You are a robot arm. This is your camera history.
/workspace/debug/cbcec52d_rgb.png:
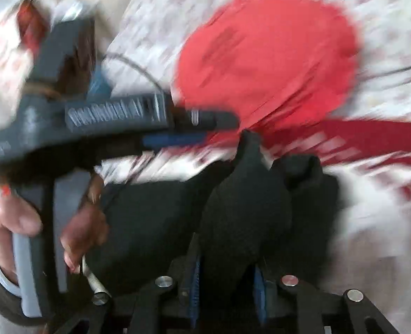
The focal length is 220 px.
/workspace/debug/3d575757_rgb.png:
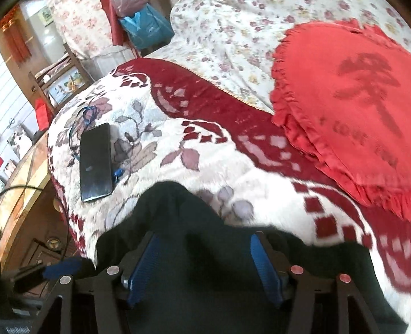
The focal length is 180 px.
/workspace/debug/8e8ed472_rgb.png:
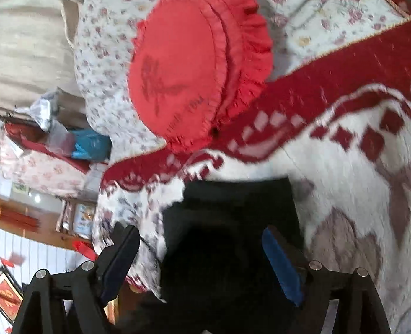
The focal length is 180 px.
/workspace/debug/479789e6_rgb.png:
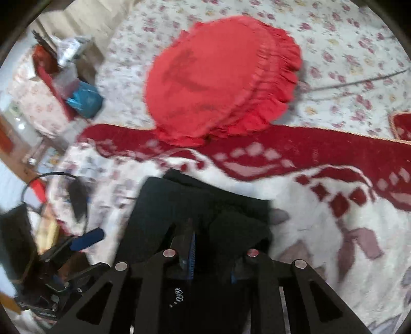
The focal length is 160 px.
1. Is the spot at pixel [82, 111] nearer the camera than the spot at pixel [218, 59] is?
No.
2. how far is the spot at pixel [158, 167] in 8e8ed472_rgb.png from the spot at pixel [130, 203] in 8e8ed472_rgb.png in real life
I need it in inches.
It comes to 7.5 inches.
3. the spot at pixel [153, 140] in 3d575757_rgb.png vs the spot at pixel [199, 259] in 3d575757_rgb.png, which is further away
The spot at pixel [153, 140] in 3d575757_rgb.png, it's more distant.
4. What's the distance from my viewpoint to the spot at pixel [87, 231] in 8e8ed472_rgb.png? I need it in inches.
Estimated at 50.8 inches.
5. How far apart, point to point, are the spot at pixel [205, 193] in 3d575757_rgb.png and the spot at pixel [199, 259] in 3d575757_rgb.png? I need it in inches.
Around 3.7 inches, point to point.
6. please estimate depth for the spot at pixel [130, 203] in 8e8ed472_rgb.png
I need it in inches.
Its depth is about 23.3 inches.
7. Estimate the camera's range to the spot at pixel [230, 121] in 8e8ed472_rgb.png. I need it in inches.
It's about 11.5 inches away.
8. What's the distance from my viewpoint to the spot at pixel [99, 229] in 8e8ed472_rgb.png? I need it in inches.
Approximately 24.2 inches.
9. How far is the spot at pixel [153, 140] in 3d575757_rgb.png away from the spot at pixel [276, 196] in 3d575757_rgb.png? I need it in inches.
Best guess: 10.0 inches.
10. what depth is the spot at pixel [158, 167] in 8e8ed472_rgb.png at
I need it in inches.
Roughly 20.8 inches from the viewpoint.
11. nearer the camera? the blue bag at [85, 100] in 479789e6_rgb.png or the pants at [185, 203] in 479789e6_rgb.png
Pretty sure it's the pants.
